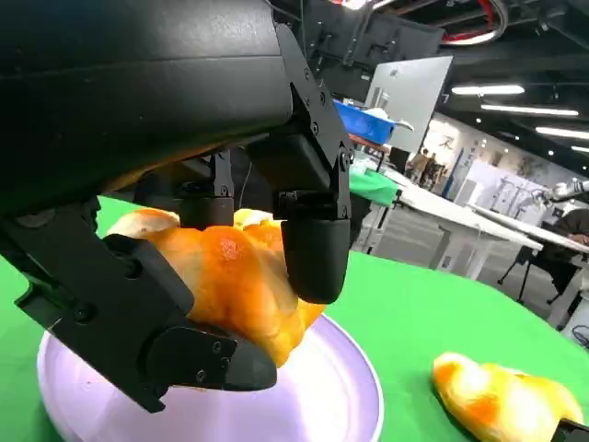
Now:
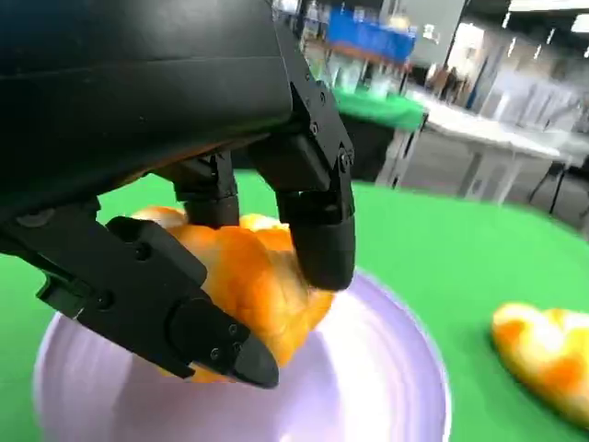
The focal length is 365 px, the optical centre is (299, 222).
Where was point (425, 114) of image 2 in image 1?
[399, 190]
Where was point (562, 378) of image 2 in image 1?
[484, 412]
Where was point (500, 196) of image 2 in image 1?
[471, 276]
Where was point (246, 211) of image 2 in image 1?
hidden
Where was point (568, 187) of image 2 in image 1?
[536, 273]
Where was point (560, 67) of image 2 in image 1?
[528, 163]
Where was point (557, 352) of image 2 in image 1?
[480, 390]
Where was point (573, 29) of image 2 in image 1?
[538, 130]
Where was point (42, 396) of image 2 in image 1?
[48, 369]
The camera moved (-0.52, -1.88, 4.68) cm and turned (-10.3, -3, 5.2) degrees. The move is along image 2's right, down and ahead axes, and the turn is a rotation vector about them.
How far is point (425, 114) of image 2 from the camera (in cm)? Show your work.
In image 1: (399, 190)
Lens distortion: small
Corrected for the turn = (399, 190) rotated by (10.3, 3, -5.2) degrees = (417, 111)
Parallax in x = 417 − 425 = -8 px, too small to triangulate
Depth by eye ≈ 99.6 cm
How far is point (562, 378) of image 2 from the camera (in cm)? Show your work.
In image 1: (484, 412)
Lens distortion: small
Corrected for the turn = (484, 412) rotated by (10.3, 3, -5.2) degrees = (508, 322)
Parallax in y = 322 − 378 = -56 px
Pixels from centre = 322 − 222 = 100 px
Depth = (focal length × move down − pixels from centre × move ahead) ÷ parallax = (365 × (-1.88) − 100 × 4.68) ÷ (-56) = (-686.2 − 468) ÷ (-56) = -1154.2 ÷ (-56) = 20.6 cm
